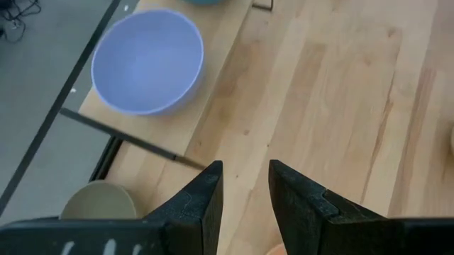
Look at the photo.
- How far above or below the gripper's pointing line is the olive-grey bowl seen at (x=99, y=202) in the wrist camera image?
(A) up: 22.6 centimeters (B) down: 22.6 centimeters
- (B) down: 22.6 centimeters
- What is the full left/right, up/down, forward/back move of the jaws toward the periwinkle bowl seen at (x=147, y=60)?
(A) left: 13.1 centimeters / up: 3.6 centimeters / forward: 25.6 centimeters (B) left: 13.1 centimeters / down: 3.6 centimeters / forward: 25.6 centimeters (C) right: 13.1 centimeters / down: 3.6 centimeters / forward: 25.6 centimeters (D) right: 13.1 centimeters / up: 3.6 centimeters / forward: 25.6 centimeters
- (A) left: 13.1 centimeters / up: 3.6 centimeters / forward: 25.6 centimeters
- how far ahead of the gripper tips is the olive-grey bowl seen at (x=99, y=202) along its axis
(A) 26.8 centimeters (B) 14.0 centimeters (C) 51.5 centimeters
- (A) 26.8 centimeters
